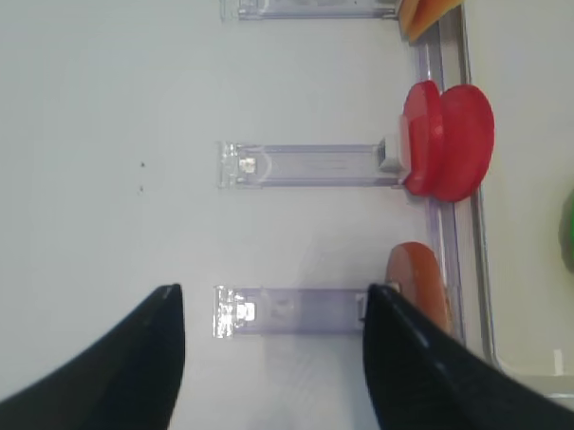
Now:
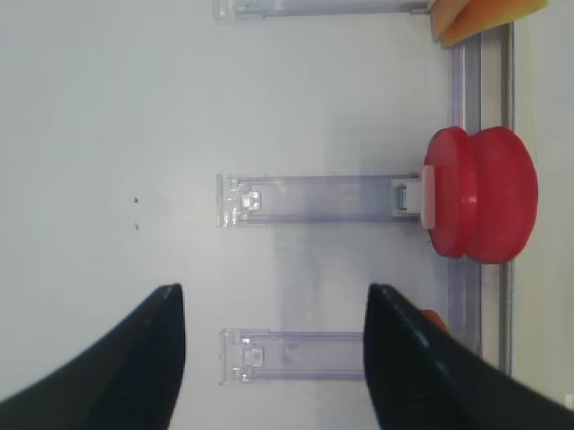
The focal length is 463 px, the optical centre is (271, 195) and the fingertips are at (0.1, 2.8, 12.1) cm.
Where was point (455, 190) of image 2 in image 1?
[426, 135]
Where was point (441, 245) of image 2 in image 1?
[415, 186]
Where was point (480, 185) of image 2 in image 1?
[447, 130]
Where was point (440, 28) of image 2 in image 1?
[407, 21]
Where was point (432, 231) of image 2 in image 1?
[407, 178]
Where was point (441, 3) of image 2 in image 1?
[405, 1]
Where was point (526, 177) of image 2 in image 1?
[485, 119]
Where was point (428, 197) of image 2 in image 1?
[404, 144]
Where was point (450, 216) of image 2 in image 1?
[422, 160]
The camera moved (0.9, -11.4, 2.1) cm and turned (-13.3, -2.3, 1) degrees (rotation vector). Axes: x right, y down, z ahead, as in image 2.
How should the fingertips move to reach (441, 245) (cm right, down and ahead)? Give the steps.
Same point in image 1: (415, 186)
Lens distortion: small
Corrected for the turn = (415, 186) rotated by (13.3, 2.3, -1) degrees = (440, 72)
Parallax in y = 72 - 245 = -173 px
Pixels from centre = 72 - 195 = -123 px
Depth = (focal length · move down - pixels from centre · move ahead) / parallax = (463 · (-11.4) - (-123) · 2.1) / (-173) = (-5278.2 - (-258.3)) / (-173) = -5019.9 / (-173) = 29.0 cm
Right of the camera = (x - centre x) · depth / focal length = (441 - 271) · 29.0 / 463 = 10.6 cm
Down from the camera = (y - centre y) · depth / focal length = (245 - 195) · 29.0 / 463 = 3.1 cm
Offset = (right, down, depth) - fingertips = (10.6, 3.1, 29.0) - (0.1, 2.8, 12.1) = (10.5, 0.3, 16.9) cm
Between the fingers? no
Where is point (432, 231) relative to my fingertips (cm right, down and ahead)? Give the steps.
Same point in image 1: (407, 178)
Lens distortion: small
Corrected for the turn = (407, 178) rotated by (13.3, 2.3, -1) degrees = (432, 64)
Parallax in y = 64 - 231 = -167 px
Pixels from centre = 64 - 195 = -131 px
Depth = (focal length · move down - pixels from centre · move ahead) / parallax = (463 · (-11.4) - (-131) · 2.1) / (-167) = (-5278.2 - (-275.1)) / (-167) = -5003.1 / (-167) = 30.0 cm
Right of the camera = (x - centre x) · depth / focal length = (432 - 271) · 30.0 / 463 = 10.4 cm
Down from the camera = (y - centre y) · depth / focal length = (231 - 195) · 30.0 / 463 = 2.3 cm
Offset = (right, down, depth) - fingertips = (10.4, 2.3, 30.0) - (0.1, 2.8, 12.1) = (10.3, -0.5, 17.9) cm
Between the fingers? no
